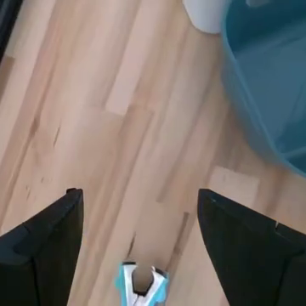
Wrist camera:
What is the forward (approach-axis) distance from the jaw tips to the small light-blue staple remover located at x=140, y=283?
11 centimeters.
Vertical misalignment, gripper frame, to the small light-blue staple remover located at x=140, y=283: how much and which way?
Down 15 centimeters.
